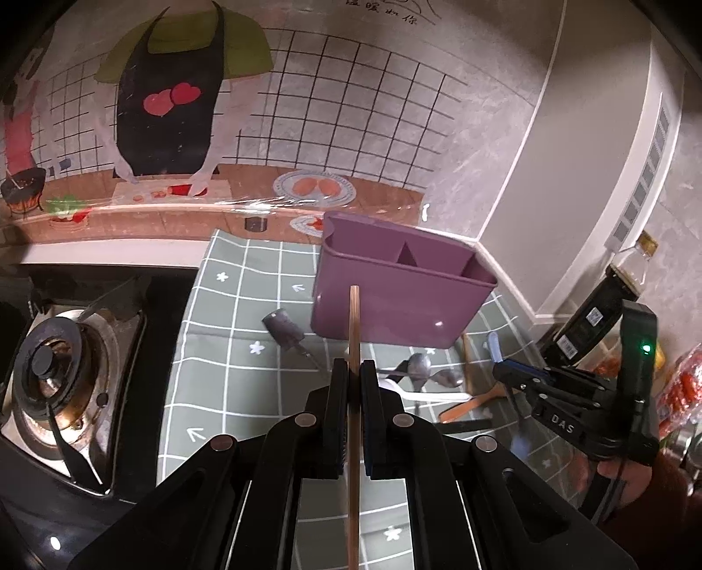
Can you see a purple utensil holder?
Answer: Yes.
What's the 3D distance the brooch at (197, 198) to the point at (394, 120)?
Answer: I can't tell, because I don't see any brooch.
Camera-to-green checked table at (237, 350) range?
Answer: About 245 mm.
